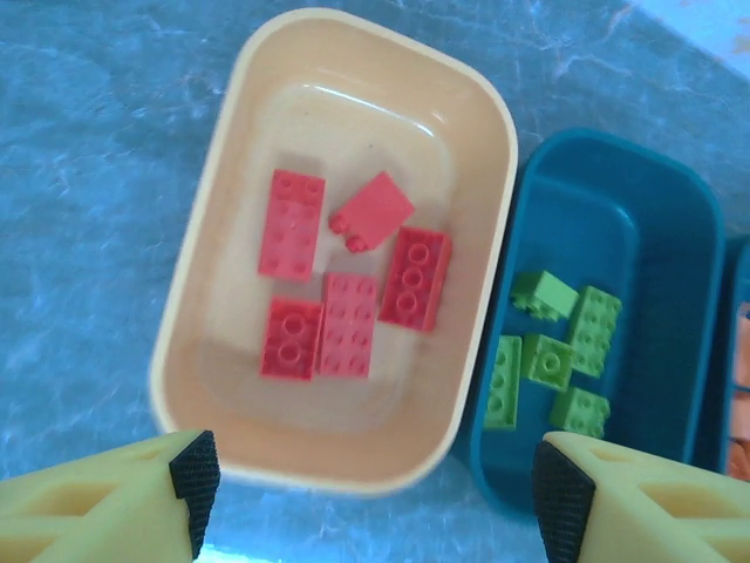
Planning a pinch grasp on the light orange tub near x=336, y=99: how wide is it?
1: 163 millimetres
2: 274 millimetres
1
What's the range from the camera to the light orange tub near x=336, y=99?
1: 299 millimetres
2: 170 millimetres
1
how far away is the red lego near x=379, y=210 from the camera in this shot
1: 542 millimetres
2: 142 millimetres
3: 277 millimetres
3
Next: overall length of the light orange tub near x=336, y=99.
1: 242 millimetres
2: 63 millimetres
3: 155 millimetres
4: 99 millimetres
1
